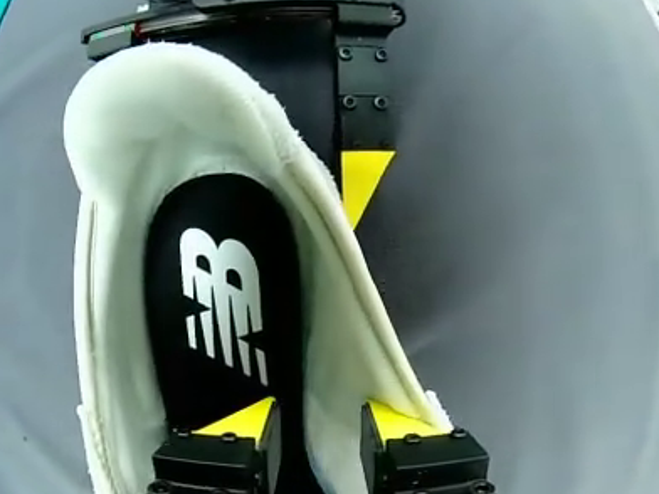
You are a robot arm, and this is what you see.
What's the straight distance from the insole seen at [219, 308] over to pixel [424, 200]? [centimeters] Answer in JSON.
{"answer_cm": 11}
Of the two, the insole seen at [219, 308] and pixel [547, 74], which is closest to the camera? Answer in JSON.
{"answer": "insole seen at [219, 308]"}
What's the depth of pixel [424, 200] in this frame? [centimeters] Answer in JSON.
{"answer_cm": 17}
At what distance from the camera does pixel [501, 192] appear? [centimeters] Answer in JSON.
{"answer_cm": 17}
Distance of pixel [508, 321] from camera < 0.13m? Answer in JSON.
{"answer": false}
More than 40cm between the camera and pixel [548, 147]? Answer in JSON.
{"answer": false}
